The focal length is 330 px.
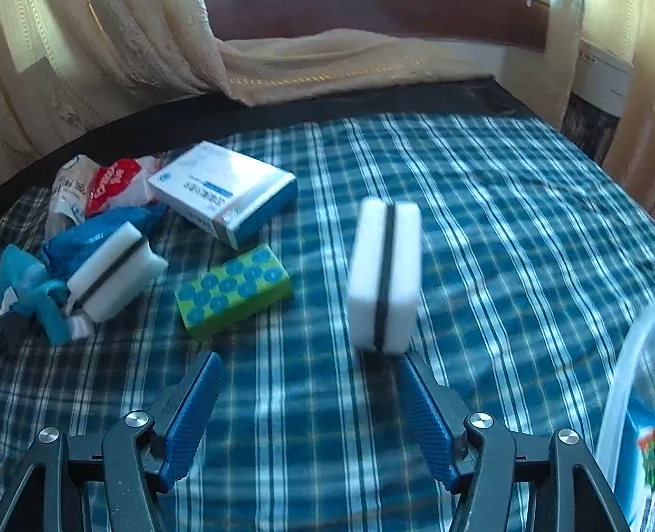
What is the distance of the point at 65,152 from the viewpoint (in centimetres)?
34.0

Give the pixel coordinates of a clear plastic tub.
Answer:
(619, 378)

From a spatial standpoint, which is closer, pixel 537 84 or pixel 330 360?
pixel 330 360

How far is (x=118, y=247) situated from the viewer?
0.468ft

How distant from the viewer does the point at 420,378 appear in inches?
3.82

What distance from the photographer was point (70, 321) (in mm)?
148

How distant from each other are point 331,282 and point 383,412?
75 millimetres

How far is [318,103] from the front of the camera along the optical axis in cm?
32.8

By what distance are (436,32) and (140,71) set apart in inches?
16.08

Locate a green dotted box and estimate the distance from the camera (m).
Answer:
(236, 289), 0.161 m

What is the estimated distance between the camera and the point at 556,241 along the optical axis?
183 mm

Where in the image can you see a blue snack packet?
(652,476)

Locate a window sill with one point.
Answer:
(386,7)

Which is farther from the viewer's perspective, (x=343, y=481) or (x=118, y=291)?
(x=118, y=291)

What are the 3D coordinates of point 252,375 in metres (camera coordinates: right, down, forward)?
(-0.035, 0.052, 0.146)

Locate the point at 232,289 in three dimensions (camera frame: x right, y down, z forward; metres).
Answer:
(-0.049, 0.012, 0.161)

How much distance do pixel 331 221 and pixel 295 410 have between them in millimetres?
119

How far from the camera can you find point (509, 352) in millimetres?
141

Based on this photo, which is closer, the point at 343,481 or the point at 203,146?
the point at 343,481

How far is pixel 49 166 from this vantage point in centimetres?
32.6

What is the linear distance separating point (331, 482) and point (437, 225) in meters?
0.158
